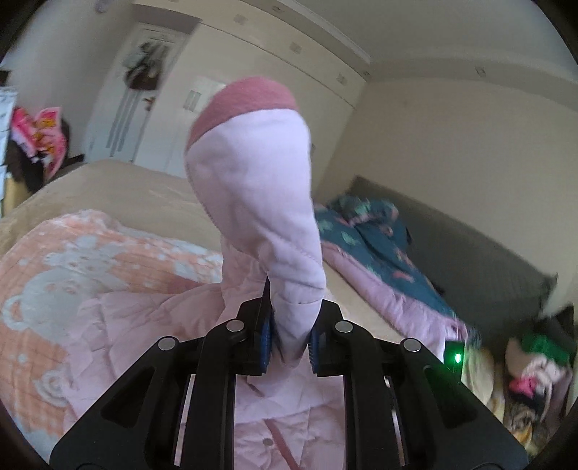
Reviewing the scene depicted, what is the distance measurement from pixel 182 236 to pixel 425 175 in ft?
6.732

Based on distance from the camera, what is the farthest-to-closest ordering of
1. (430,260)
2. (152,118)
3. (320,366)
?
(152,118) → (430,260) → (320,366)

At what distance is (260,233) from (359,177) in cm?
244.9

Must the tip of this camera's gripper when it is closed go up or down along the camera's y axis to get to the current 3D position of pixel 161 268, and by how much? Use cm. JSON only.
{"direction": "down", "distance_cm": 6.2}

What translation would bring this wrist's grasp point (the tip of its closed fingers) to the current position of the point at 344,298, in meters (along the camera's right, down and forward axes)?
(0.224, 0.239, 0.726)

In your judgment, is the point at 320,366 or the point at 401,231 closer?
the point at 320,366

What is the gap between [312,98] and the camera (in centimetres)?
250.4

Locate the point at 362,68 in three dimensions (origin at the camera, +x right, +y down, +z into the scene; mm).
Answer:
(1053, -2330, 2438)

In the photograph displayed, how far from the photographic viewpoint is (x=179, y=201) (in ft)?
3.351

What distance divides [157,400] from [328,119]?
3162 millimetres

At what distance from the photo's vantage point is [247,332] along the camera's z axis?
73 mm

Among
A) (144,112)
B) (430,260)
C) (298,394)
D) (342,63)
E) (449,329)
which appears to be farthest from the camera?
(342,63)

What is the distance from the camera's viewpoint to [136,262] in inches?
18.46

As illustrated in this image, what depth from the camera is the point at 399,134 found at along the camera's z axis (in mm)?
2108

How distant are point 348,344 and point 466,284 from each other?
5.343ft

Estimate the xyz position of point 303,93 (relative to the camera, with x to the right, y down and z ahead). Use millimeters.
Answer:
(190, -1736, 2433)

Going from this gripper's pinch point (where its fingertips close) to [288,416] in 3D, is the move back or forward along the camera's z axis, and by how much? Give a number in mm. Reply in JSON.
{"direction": "forward", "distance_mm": 136}

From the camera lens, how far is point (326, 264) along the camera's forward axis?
1.163 metres

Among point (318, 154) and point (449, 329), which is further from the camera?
point (318, 154)

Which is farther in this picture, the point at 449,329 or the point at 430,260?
the point at 430,260

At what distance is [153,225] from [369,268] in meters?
0.954

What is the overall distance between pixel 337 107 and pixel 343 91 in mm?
286

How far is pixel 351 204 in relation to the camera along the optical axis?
1453 millimetres

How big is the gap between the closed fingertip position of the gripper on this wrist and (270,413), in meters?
0.256

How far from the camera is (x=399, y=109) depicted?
2131 millimetres

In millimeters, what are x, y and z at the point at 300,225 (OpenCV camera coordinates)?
(3, -2, 67)

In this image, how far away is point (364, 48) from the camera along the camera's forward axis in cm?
206.6
